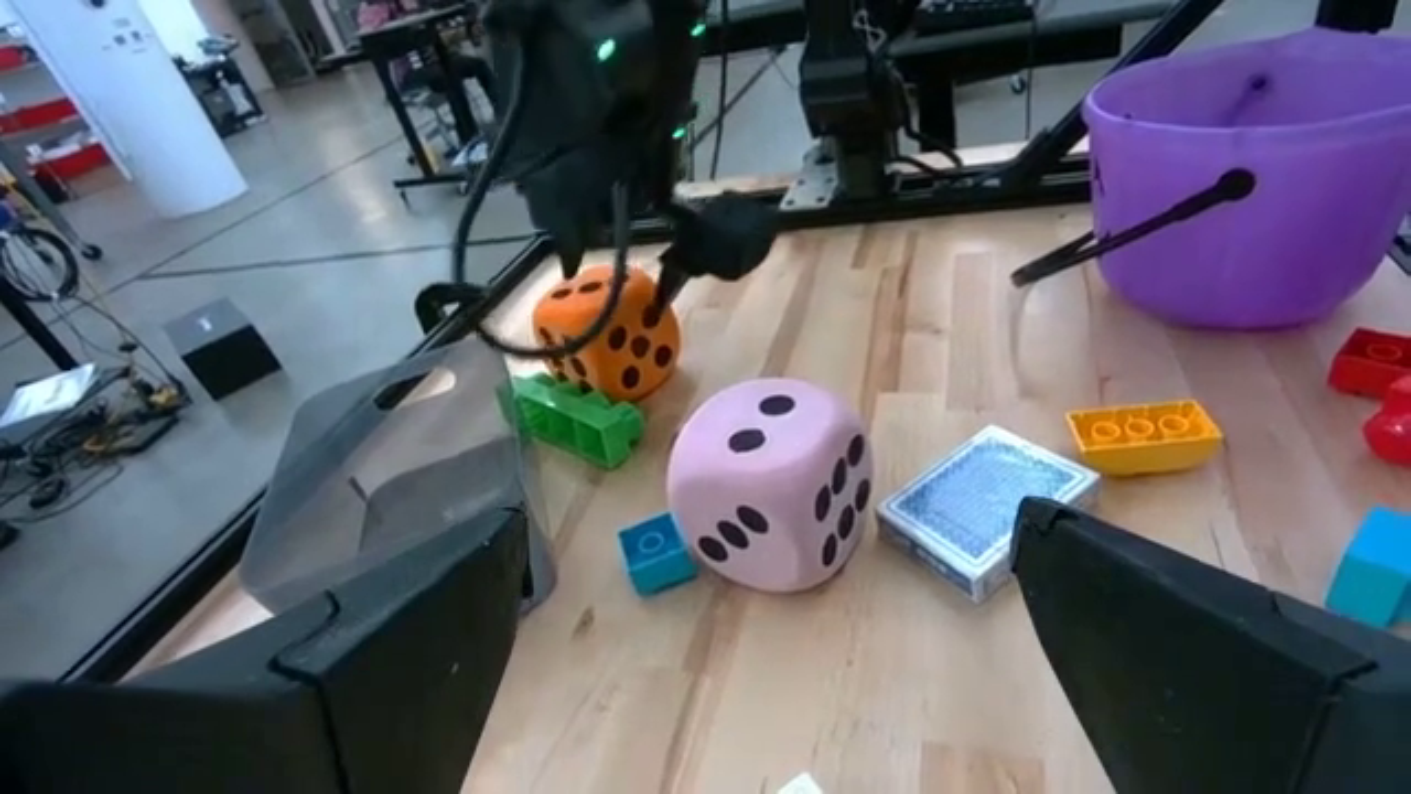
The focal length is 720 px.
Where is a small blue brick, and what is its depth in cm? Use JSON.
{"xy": [653, 550], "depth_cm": 36.9}
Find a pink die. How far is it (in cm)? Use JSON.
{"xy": [768, 486], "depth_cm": 30.3}
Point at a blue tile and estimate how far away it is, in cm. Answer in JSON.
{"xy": [986, 501], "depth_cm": 35.1}
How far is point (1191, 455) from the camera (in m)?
0.351
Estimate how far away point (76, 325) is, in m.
3.309
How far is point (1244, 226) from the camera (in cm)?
38.1
